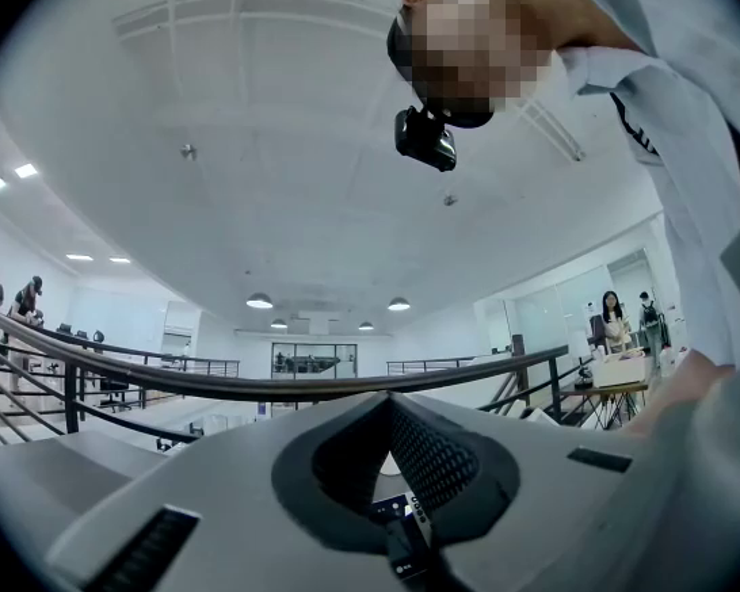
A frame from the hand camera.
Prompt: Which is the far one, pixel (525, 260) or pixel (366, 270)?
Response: pixel (366, 270)

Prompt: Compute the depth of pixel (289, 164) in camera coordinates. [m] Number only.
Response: 2.43

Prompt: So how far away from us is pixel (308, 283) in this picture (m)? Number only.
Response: 5.67

